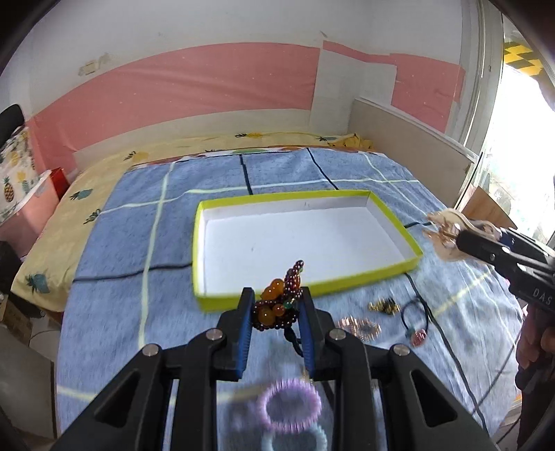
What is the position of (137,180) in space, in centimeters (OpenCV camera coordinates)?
(-29.4, -12.4, 37.6)

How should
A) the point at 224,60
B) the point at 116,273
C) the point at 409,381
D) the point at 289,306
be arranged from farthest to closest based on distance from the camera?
the point at 224,60, the point at 116,273, the point at 289,306, the point at 409,381

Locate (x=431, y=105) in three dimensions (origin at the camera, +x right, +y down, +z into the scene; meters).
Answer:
(0.774, -0.652, 0.680)

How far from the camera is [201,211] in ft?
0.897

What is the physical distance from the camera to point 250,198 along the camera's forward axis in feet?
0.964

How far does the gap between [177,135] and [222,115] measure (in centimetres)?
31.3

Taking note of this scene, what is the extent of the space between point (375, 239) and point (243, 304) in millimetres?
255

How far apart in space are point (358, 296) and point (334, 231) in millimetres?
107

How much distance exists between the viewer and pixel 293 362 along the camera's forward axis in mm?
169

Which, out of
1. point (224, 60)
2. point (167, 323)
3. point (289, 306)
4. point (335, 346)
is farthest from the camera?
point (224, 60)

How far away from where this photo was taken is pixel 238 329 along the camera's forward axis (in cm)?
7.9

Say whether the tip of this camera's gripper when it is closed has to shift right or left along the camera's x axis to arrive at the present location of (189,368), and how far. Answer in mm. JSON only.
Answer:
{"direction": "left", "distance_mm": 26}

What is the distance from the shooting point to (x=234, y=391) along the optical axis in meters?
0.145

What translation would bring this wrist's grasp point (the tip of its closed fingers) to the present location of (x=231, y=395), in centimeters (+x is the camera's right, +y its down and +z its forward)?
(-3.6, 9.8, 1.1)

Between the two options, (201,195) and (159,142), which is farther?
(159,142)

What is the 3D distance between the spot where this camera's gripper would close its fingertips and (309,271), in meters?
0.118

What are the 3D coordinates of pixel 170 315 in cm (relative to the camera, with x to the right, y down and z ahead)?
(-10.6, 7.9, 18.9)

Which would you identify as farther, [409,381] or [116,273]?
[116,273]

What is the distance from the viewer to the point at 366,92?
1.089m

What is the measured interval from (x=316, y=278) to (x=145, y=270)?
0.674 feet

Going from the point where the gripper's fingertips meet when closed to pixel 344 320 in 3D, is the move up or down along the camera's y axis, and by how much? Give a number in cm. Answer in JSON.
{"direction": "down", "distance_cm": 4.9}

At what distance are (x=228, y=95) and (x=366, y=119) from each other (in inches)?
34.56

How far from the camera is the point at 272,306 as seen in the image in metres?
0.102

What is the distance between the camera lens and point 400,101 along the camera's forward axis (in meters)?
0.860

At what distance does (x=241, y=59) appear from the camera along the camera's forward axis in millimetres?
904

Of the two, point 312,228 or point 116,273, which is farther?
point 312,228

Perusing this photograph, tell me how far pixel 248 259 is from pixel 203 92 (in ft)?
4.023
